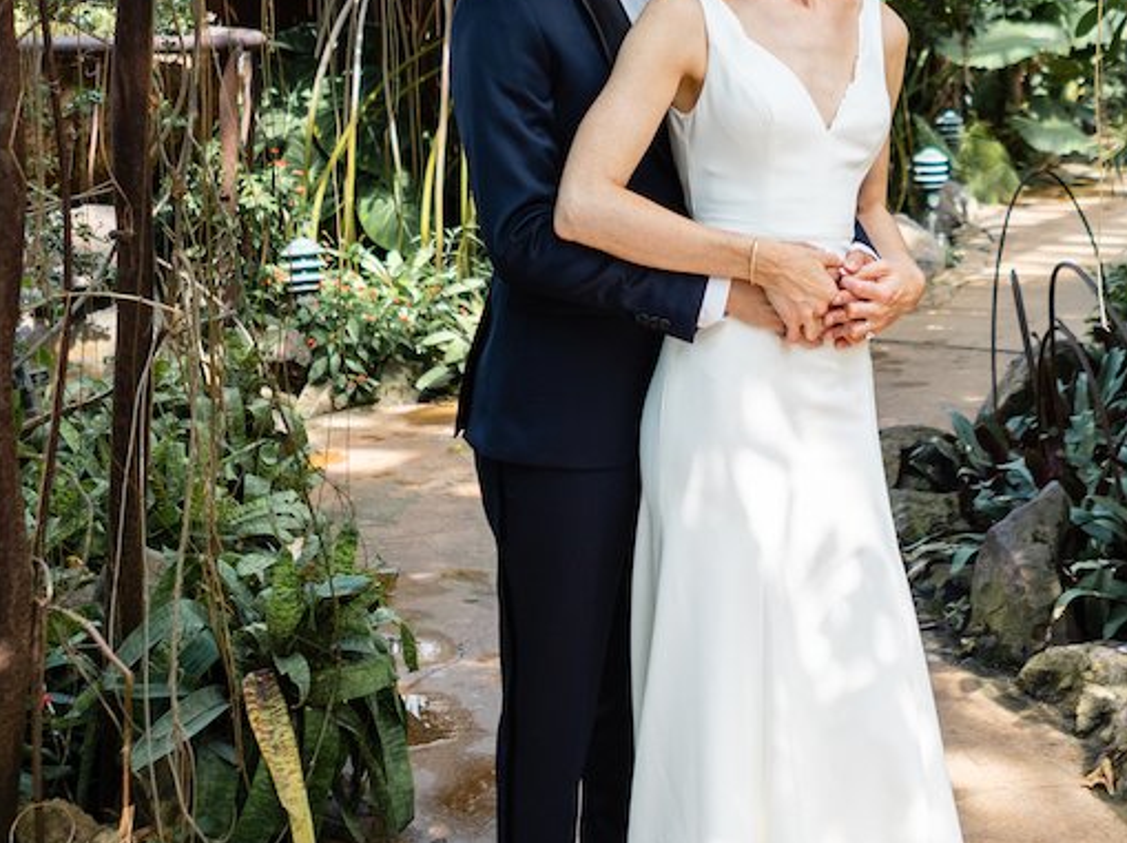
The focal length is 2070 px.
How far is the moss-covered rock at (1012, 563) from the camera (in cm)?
387.3
